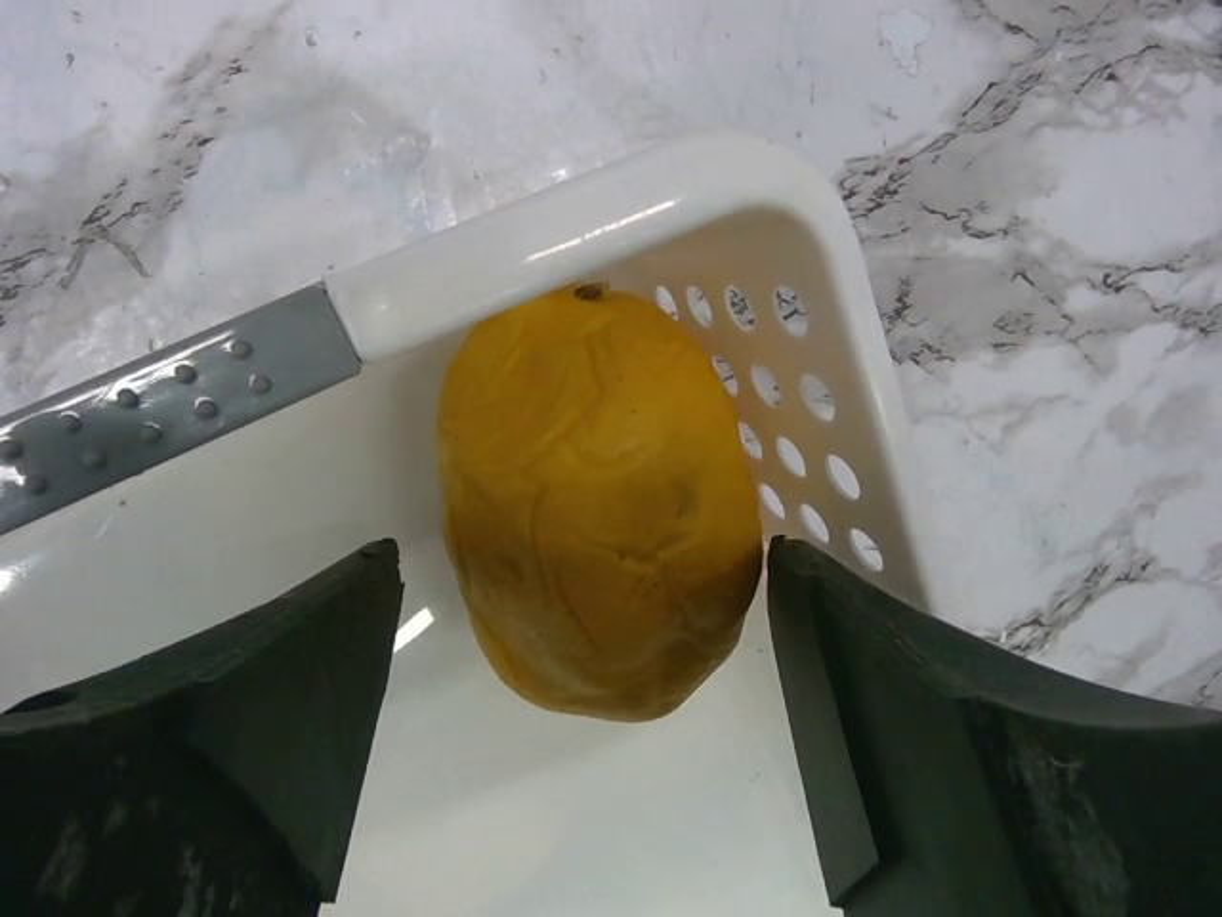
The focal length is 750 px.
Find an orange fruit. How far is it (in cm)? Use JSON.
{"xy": [592, 516], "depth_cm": 11.5}
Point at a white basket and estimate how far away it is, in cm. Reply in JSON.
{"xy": [573, 211], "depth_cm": 8.8}
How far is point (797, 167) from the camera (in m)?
0.09
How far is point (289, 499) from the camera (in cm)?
16.5
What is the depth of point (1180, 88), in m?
0.21
